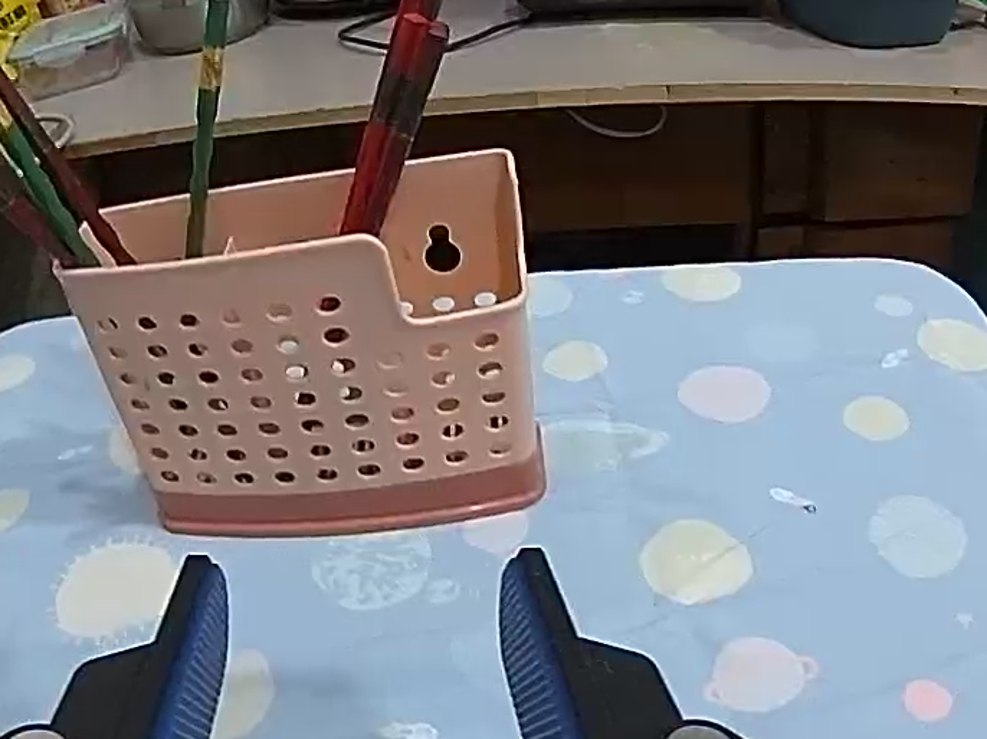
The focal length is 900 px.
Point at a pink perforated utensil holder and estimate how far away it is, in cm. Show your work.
Pixel: (304, 378)
Edges: (107, 384), (526, 327)
Span in pixels = √((526 - 107)² + (384 - 327)²) = 423 px
Real span ≈ 17.8 cm
Distance = focal length · real span / span in pixels = 900 · 17.8 / 423 = 37.9 cm
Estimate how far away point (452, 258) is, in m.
0.390
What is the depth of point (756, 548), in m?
0.342
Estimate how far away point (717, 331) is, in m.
0.468
